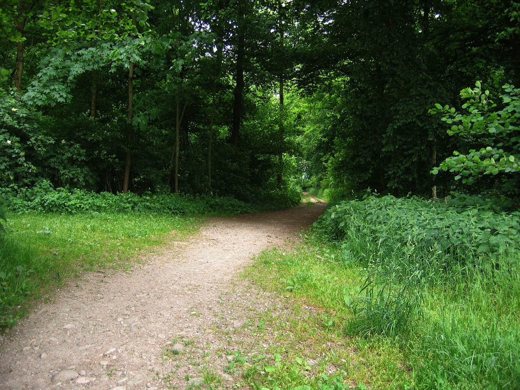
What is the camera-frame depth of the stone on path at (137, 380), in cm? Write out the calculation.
Opposite edges: (127, 384), (144, 376)
Physical size parallel to the image plane ≈ 15.0 cm
Apparent size = sqrt((144 - 127)^2 + (384 - 376)^2) = 19 px
Focal length ≈ 320 px
Depth = focal length * physical size / apparent size = 320 * 15.0 / 19 = 252.6 cm
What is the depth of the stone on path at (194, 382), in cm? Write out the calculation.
Opposite edges: (187, 382), (203, 382)
Physical size parallel to the image plane ≈ 12.5 cm
Apparent size = 203 - 187 = 16 px
Depth = focal length * physical size / apparent size = 320 * 12.5 / 16 = 250.0 cm
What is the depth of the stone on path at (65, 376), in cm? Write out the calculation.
Opposite edges: (51, 380), (78, 373)
Physical size parallel to the image plane ≈ 21.9 cm
Apparent size = sqrt((78 - 51)^2 + (380 - 373)^2) = 28 px
Depth = focal length * physical size / apparent size = 320 * 21.9 / 28 = 250.3 cm
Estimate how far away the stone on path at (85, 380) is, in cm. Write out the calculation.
Opposite edges: (75, 380), (95, 380)
Physical size parallel to the image plane ≈ 15.8 cm
Apparent size = 95 - 75 = 20 px
Depth = focal length * physical size / apparent size = 320 * 15.8 / 20 = 252.8 cm
